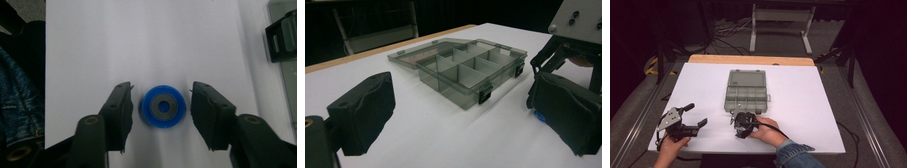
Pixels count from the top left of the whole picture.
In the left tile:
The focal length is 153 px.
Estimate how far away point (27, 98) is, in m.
0.182
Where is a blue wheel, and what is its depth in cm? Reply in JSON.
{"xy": [162, 106], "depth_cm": 10.5}
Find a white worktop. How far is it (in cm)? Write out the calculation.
Position in the image: (147, 42)
Endpoints: (45, 84), (282, 84)
Span in pixels = 282 - 45 = 237 px
Physical span ≈ 17.7 cm
Depth = focal length · physical span / span in pixels = 153 · 17.7 / 237 = 11.4 cm
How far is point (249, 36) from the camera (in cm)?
11.7
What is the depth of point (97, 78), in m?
0.113
